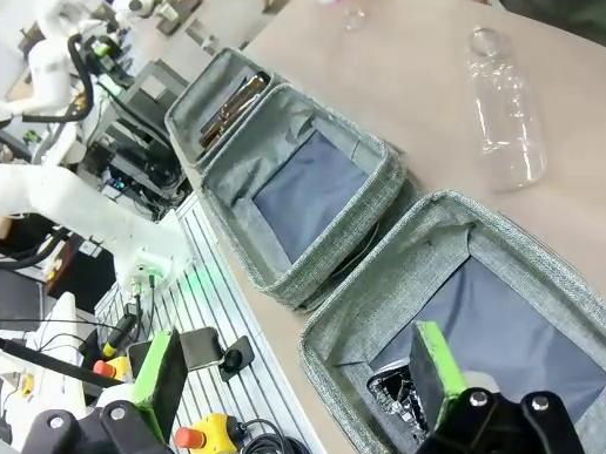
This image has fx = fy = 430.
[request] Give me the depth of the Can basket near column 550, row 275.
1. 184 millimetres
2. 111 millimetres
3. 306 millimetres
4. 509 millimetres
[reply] 3
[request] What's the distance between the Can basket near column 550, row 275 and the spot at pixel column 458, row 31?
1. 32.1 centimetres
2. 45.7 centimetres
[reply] 2
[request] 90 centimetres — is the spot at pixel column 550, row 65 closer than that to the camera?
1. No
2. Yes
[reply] 2
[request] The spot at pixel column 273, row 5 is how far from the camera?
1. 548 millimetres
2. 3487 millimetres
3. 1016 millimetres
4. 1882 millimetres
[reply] 2
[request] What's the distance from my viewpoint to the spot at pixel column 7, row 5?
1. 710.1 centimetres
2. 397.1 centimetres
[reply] 2
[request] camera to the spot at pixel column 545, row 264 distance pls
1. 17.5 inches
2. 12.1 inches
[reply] 2
